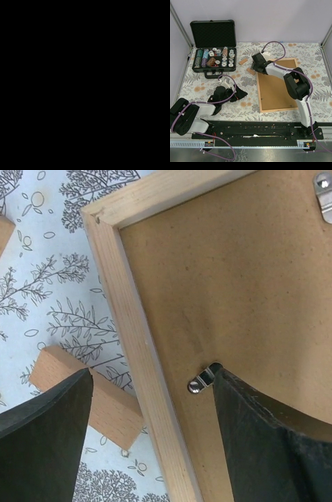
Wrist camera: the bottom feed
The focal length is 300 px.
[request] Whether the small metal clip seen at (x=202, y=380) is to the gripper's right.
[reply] yes
